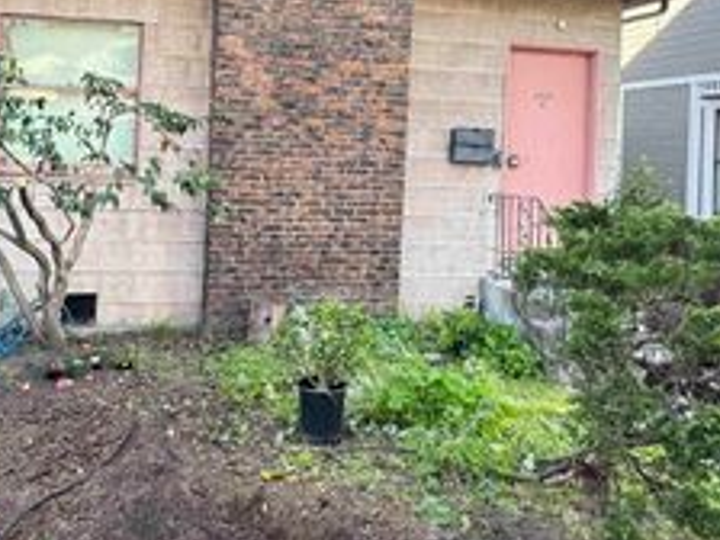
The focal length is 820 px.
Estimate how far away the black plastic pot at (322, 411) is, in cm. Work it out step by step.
Edge pixels: (318, 379), (318, 445)
Actual span ≈ 36.5 cm
Span in the image = 445 - 379 = 66 px
Distance from the camera = focal length × actual span / span in the image = 820 × 36.5 / 66 = 453.5 cm
